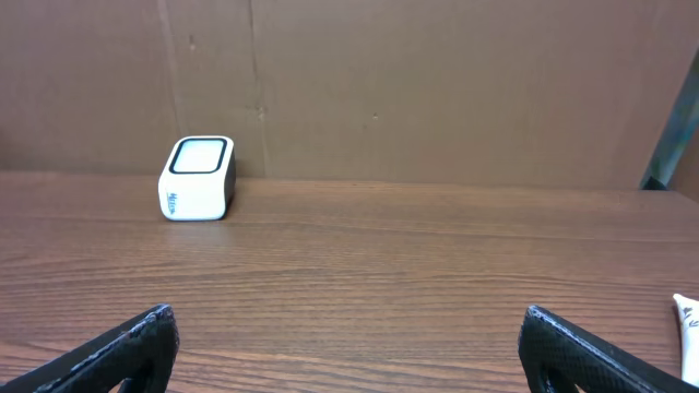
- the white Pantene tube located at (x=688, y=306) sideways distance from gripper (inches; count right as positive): 12.8
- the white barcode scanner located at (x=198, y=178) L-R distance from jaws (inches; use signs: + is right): -8.1
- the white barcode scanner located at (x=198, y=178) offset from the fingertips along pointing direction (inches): 14.9
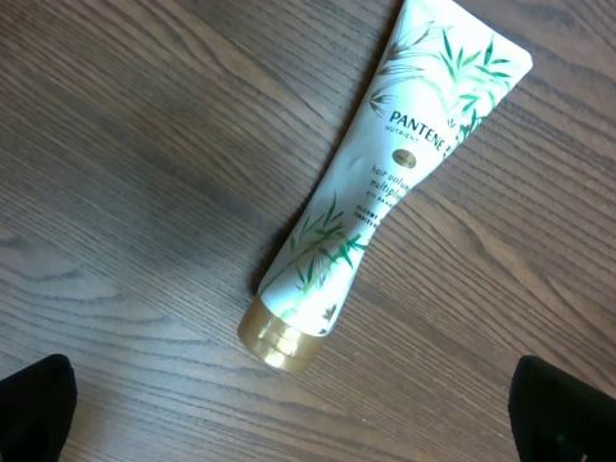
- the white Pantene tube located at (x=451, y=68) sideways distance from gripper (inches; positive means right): 3.3
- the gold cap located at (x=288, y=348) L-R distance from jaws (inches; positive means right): 0.1
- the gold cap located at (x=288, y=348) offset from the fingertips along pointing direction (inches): 4.1
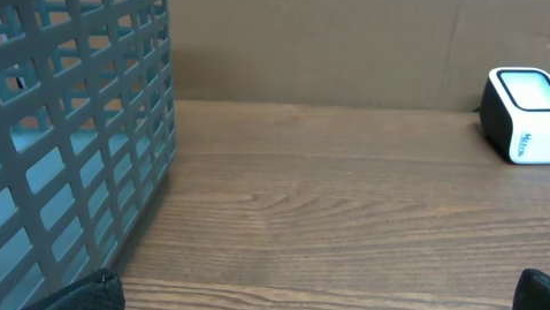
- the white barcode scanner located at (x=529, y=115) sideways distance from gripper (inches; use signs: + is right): 10.3
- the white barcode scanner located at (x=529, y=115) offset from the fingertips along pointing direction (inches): 13.9
